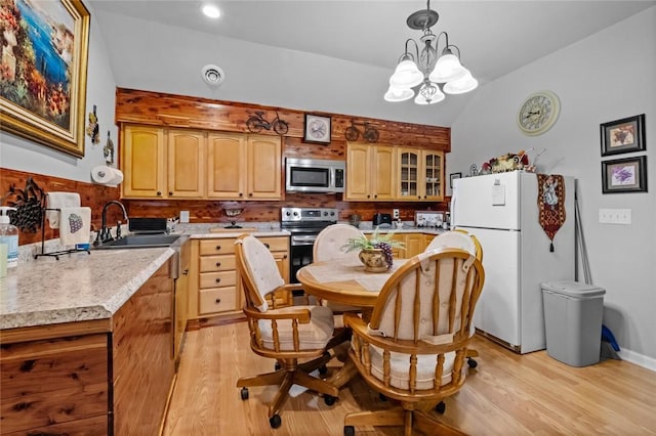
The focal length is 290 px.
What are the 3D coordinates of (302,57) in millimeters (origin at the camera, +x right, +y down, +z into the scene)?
(-283, -1806, 3213)

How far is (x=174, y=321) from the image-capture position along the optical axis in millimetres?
1936

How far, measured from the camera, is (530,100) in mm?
3141

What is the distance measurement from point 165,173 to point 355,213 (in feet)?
8.28

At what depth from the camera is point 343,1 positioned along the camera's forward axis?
225 centimetres

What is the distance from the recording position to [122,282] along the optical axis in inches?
35.3

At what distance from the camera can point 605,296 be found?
251 centimetres

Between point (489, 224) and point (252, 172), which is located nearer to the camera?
point (489, 224)

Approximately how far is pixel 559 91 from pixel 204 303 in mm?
4201

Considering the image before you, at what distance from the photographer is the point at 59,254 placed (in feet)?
4.60

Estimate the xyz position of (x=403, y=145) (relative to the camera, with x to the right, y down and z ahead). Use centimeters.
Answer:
(114, -109, 430)

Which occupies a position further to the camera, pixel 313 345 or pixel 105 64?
pixel 105 64

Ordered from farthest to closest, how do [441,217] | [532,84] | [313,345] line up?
[441,217] > [532,84] > [313,345]

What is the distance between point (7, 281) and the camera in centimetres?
91

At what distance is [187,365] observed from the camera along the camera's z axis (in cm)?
217

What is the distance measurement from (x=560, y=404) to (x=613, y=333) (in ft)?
4.02

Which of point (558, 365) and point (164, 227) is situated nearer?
point (558, 365)

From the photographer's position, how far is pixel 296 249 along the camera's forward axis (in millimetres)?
3334

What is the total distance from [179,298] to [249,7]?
7.95 feet

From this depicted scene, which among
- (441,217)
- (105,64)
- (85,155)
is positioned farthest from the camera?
(441,217)

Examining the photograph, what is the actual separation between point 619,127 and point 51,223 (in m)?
4.09

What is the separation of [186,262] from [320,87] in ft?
8.42

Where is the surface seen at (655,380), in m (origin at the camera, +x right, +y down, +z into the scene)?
(2.32, 1.15, 2.02)
